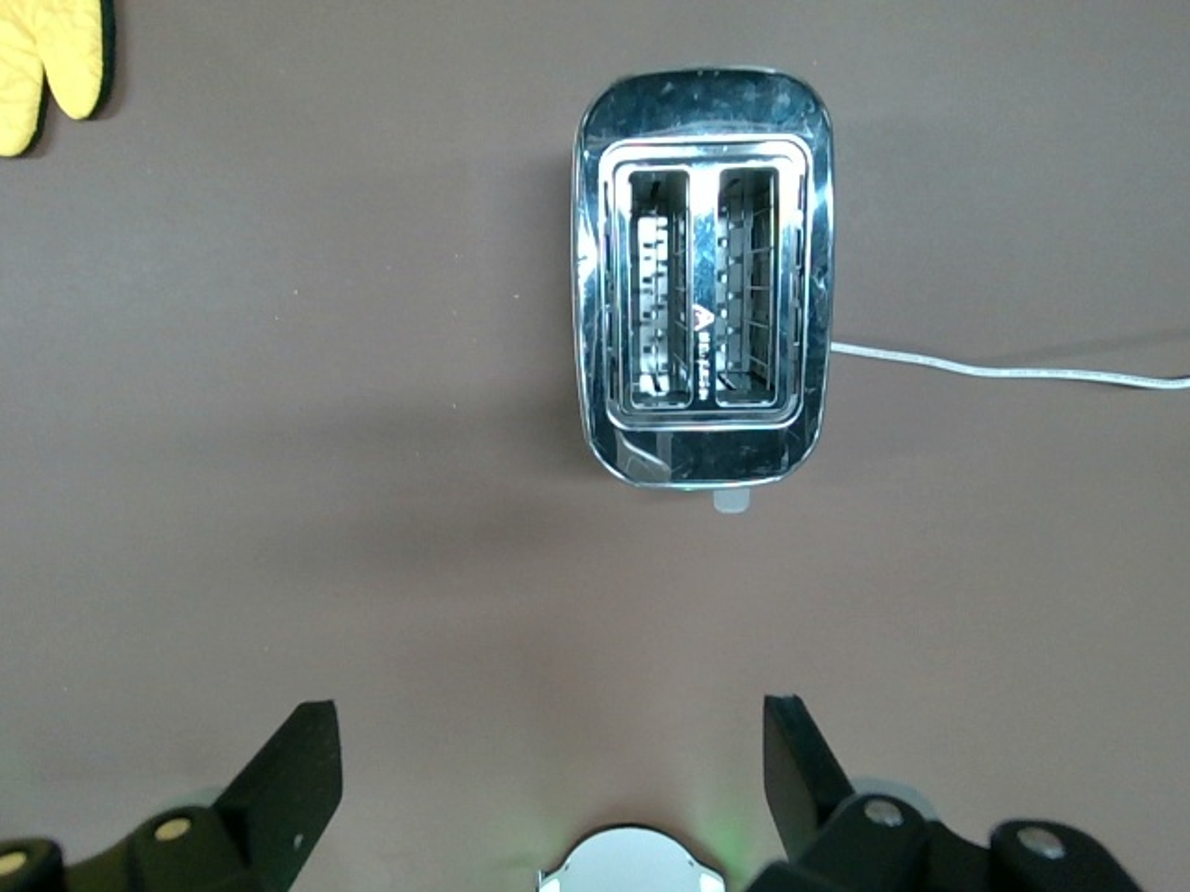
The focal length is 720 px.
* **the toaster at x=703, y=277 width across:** 15.4 cm
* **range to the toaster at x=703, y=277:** 43.1 cm
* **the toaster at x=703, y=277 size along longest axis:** 24.5 cm
